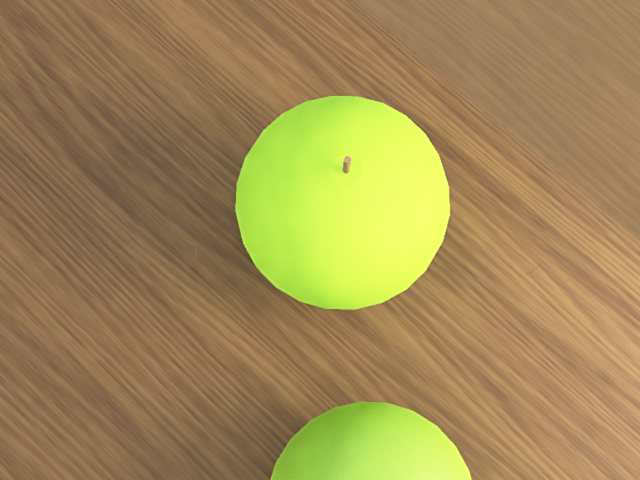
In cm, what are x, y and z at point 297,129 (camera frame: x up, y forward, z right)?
(3.8, 29.8, -0.8)

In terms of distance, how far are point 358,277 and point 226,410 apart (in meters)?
0.085

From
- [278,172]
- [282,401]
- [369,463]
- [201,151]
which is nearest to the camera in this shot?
[369,463]

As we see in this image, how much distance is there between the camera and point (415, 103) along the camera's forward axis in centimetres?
37.3

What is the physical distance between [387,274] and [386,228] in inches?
0.70

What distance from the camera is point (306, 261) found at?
29.3cm

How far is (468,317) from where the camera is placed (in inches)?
13.76

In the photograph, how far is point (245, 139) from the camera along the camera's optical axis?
1.208 ft

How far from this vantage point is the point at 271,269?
1.003 feet

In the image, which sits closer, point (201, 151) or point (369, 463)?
point (369, 463)

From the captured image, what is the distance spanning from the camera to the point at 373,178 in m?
0.289

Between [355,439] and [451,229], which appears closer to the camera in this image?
[355,439]

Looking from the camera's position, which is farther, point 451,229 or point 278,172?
point 451,229

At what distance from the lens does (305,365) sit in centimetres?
34.4

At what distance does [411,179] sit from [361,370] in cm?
8.9

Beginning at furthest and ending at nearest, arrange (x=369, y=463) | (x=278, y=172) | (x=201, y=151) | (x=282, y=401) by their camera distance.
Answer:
(x=201, y=151), (x=282, y=401), (x=278, y=172), (x=369, y=463)

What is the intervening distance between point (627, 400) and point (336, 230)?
14.3 cm

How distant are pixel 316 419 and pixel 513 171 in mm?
140

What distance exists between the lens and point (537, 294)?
0.352 metres

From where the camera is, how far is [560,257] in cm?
35.6

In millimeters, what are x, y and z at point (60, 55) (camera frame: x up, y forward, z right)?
(80, 377, -112)

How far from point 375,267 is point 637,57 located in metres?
0.869

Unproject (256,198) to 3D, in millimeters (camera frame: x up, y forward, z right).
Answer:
(14, 299, -22)
